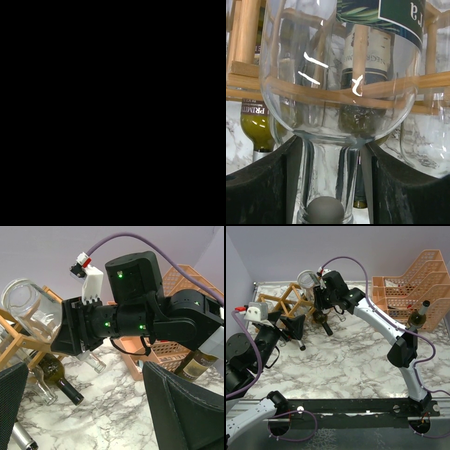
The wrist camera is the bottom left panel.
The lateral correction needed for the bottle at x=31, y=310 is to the left.
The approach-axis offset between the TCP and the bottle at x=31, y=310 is 24cm.
